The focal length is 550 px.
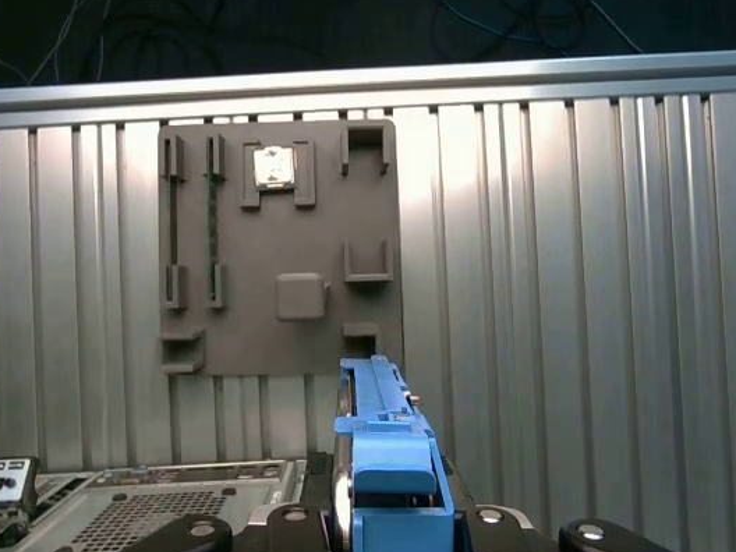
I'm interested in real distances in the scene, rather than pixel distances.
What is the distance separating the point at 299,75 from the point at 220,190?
12.3cm

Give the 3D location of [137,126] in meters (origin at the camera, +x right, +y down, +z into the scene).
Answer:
(-0.206, -0.134, 0.477)

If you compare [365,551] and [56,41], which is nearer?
[365,551]

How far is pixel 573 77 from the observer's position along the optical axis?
19.39 inches

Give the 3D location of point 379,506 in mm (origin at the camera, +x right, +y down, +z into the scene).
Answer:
(2, 48, 116)

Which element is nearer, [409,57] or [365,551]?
[365,551]

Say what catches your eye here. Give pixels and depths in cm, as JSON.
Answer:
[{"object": "grey fixture plate", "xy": [279, 253], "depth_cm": 47.2}]

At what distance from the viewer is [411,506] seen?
4.65 inches

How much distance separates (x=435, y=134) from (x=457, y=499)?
1.347ft

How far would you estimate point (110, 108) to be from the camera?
0.47m

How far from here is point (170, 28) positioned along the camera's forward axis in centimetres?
131.5

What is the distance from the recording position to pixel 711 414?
1.614ft

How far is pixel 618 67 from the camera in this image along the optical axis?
1.618ft

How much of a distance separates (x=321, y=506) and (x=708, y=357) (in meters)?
0.48

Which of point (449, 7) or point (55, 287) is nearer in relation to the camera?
point (55, 287)

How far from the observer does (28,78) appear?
51.39 inches

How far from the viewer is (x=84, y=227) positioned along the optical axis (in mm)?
474

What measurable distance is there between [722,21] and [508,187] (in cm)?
127.1
